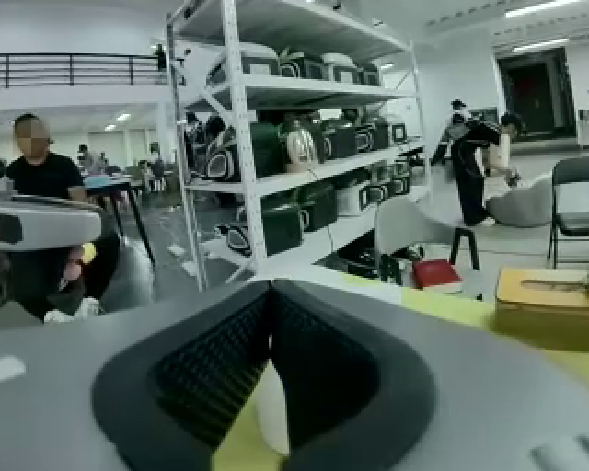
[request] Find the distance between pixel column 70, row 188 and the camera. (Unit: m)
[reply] 1.421 metres
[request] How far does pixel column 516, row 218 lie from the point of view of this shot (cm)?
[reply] 246.1 centimetres
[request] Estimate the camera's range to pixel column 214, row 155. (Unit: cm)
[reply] 117.6 centimetres
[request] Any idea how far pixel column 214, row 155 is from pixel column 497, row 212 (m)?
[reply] 2.876 metres
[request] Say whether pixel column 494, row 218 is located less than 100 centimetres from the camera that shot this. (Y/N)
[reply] N
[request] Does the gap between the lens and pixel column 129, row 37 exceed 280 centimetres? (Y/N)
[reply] Y
